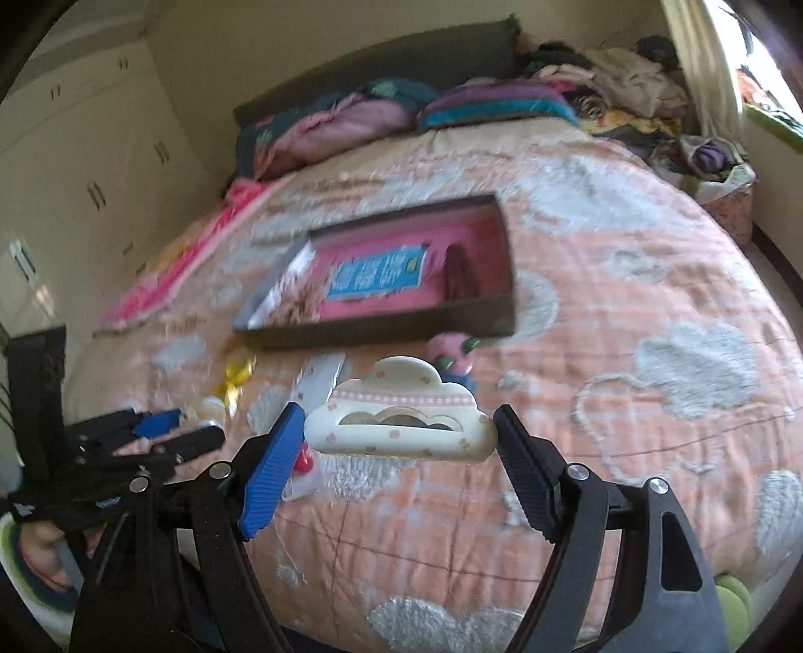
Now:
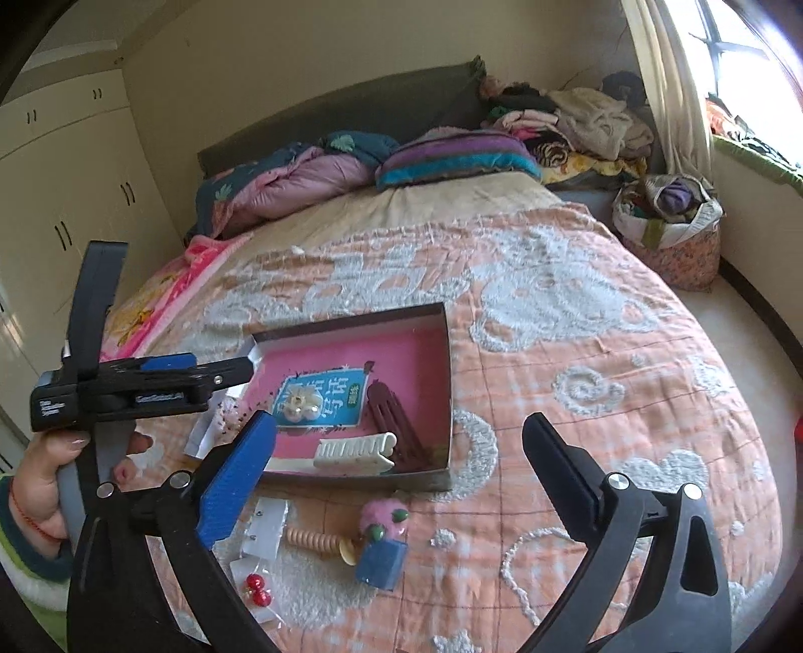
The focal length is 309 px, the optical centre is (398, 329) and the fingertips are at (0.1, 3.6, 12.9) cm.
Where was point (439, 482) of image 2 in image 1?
[505, 321]
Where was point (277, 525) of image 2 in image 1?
[329, 381]
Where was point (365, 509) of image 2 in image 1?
[432, 341]
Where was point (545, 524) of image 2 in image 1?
[613, 368]
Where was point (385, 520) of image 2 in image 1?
[453, 349]
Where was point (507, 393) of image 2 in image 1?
[560, 261]
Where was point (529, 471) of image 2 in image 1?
[590, 319]
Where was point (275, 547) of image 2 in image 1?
[326, 400]
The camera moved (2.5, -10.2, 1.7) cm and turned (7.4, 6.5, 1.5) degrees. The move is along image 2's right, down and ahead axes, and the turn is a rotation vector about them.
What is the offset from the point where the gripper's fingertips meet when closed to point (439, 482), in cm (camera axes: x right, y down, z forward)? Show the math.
In image 1: (505, 321)
Lens distortion: too large to triangulate
Depth ~ 22.3 cm
Right of the camera ~ 3.2 cm
Down from the camera ~ 12.2 cm
Offset = (right, down, depth) - fingertips = (3.2, 12.2, 22.3) - (0.1, 3.6, 12.9) = (3.1, 8.6, 9.4) cm
Between the fingers? no
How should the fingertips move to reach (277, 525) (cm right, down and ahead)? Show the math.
In image 1: (329, 381)
Lens distortion: too large to triangulate
Depth ~ 22.0 cm
Right of the camera ~ -10.9 cm
Down from the camera ~ 17.5 cm
Offset = (right, down, depth) - fingertips = (-10.9, 17.5, 22.0) - (0.1, 3.6, 12.9) = (-11.0, 13.9, 9.1) cm
Between the fingers? no
